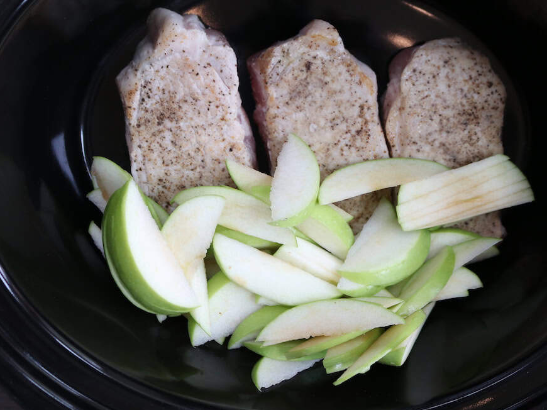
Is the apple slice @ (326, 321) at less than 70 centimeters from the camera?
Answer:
Yes.
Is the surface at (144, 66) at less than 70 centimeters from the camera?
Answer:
Yes.
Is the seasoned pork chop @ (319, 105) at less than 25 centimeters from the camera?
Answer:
No.
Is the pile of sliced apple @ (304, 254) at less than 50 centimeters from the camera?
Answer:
Yes.
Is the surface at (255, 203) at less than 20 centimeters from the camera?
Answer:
No.
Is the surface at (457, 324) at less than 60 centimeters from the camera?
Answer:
Yes.
